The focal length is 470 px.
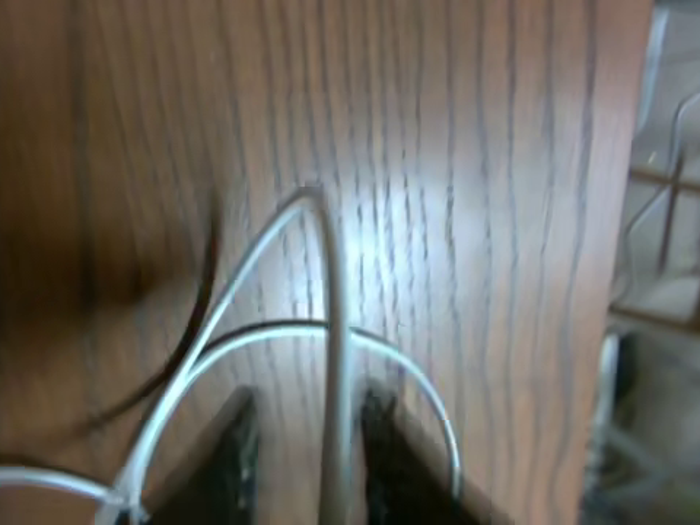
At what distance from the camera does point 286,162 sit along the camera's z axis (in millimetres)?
123

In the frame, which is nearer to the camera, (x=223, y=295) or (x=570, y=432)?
(x=223, y=295)

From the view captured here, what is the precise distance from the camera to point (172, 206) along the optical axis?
11.2cm

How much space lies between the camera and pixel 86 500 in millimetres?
122

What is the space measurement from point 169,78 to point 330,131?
0.140 feet

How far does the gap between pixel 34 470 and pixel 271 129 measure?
0.351 ft

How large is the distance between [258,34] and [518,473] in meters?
0.194

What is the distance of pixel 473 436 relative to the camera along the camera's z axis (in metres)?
0.186

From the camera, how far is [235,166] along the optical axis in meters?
0.117

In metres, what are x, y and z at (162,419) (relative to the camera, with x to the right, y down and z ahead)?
(-0.052, 0.043, 0.126)

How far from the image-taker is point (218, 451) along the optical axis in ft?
0.217

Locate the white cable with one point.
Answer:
(331, 321)

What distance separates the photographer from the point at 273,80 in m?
0.115

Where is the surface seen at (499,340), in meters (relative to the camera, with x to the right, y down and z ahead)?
(0.053, 0.028, 0.177)

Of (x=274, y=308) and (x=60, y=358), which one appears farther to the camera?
(x=274, y=308)

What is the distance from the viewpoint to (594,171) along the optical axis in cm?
17.5

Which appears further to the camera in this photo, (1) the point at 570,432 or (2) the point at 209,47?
(1) the point at 570,432

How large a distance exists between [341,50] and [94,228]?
0.076 metres
